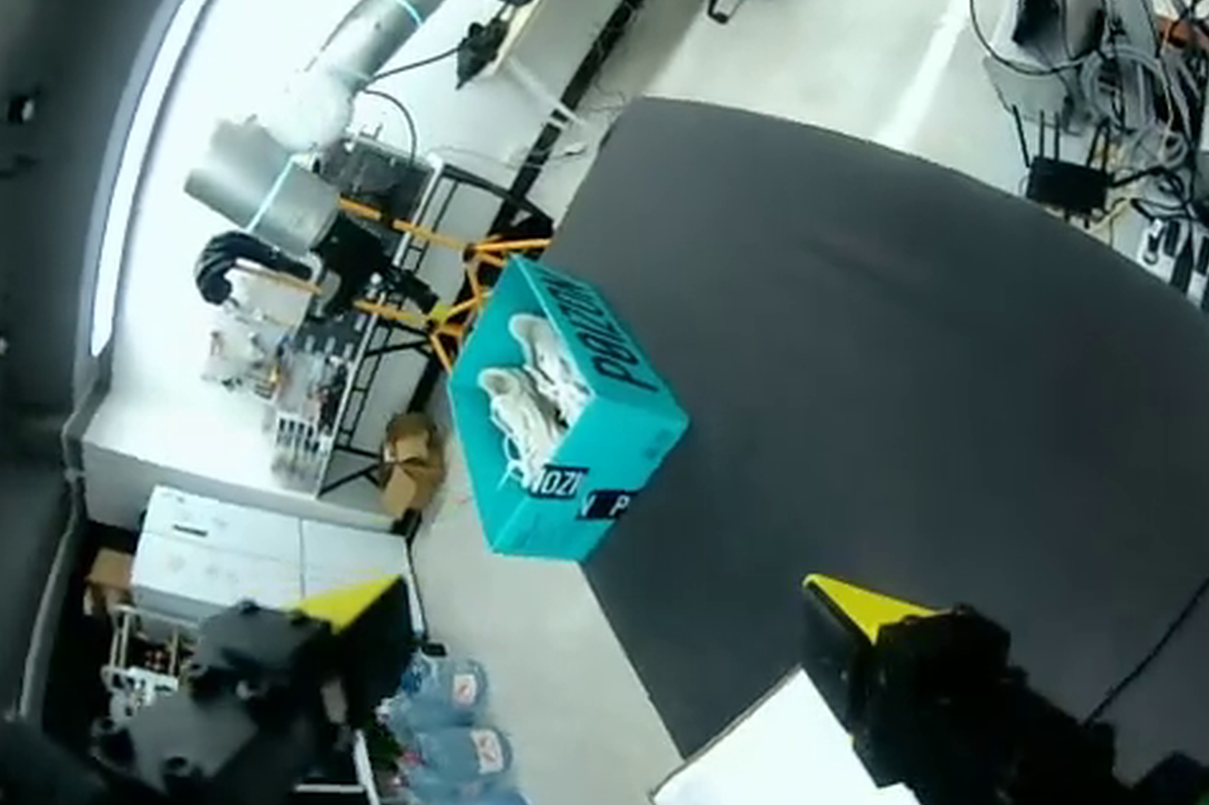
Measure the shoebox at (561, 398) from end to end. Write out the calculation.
Physical size ≈ 35.5 cm
Edges: (480, 515), (617, 319)
Size in pixels = sqrt((617 - 480)^2 + (515 - 319)^2) = 239 px
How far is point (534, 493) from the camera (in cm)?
64.6
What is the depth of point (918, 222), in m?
0.469
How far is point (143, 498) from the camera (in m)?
2.593
